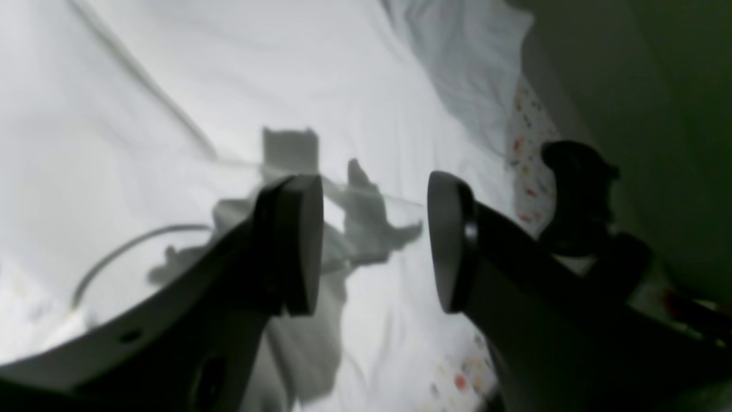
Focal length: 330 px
1. So how far is the spot at <713, 197> from the T-shirt at pixel <166, 78>, in centimeters? A rough figure will do. Tell me briefly.
The distance is about 66 centimetres.
2. Between the T-shirt at pixel <166, 78> and the spot at <500, 26>, what's closest to the camera? Tell me briefly.
The closer one is the T-shirt at pixel <166, 78>.
3. Compare the depth of the spot at <157, 67> and the spot at <438, 391>. Which is farther? Tell me briefly.
The more distant is the spot at <438, 391>.
